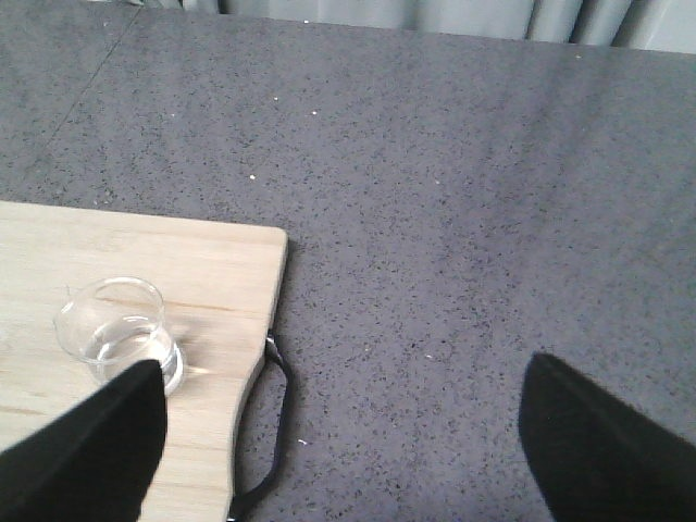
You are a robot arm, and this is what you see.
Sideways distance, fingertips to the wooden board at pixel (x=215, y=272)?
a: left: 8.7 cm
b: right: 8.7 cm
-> a
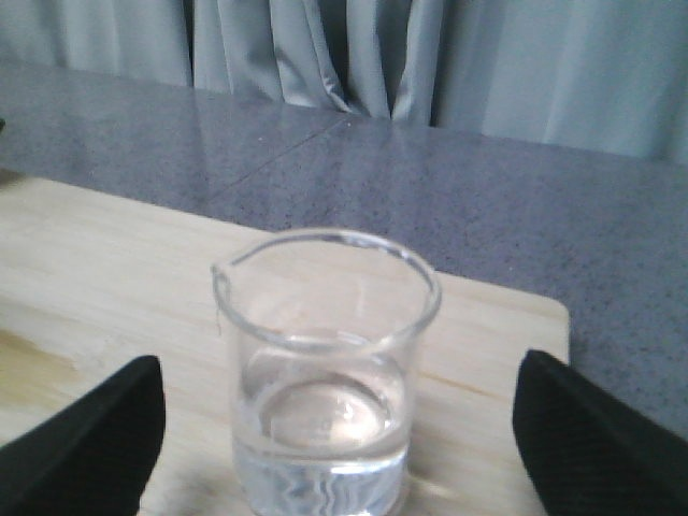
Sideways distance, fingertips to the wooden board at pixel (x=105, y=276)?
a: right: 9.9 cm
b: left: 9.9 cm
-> b
